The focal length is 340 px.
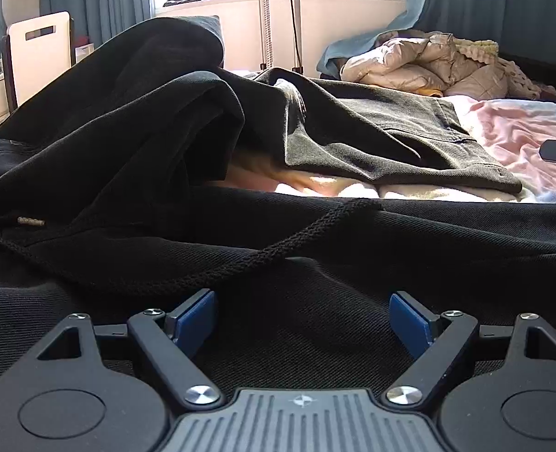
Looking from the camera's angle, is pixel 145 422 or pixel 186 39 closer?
pixel 145 422

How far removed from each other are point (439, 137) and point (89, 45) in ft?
5.448

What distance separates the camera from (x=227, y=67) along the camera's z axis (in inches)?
60.51

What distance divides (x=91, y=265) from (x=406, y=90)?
1141 mm

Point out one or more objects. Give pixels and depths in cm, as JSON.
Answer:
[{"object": "white chair", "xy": [40, 53], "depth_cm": 88.1}, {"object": "braided drawstring", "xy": [289, 248], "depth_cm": 17.3}, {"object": "black hooded garment", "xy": [353, 255], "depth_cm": 18.5}, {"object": "beige quilted jacket", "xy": [427, 62], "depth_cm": 105.5}, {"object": "bunched black garment", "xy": [114, 122], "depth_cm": 19.2}]

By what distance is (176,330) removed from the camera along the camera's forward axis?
105 mm

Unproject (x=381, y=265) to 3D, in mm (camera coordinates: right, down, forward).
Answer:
(56, 22, 182)

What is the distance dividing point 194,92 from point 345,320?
16.8 centimetres

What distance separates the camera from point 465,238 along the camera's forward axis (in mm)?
171

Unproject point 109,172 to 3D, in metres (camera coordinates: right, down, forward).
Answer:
(-0.107, -0.033, 0.198)

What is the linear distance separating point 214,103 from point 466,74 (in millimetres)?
1149

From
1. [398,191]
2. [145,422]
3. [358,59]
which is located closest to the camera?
[145,422]

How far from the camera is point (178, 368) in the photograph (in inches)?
2.83

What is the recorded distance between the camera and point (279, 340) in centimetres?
14.9

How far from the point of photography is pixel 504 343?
0.080m

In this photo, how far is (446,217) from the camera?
0.660 ft

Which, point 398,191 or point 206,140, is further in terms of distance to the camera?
point 398,191

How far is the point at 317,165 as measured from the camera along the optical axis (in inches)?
11.58
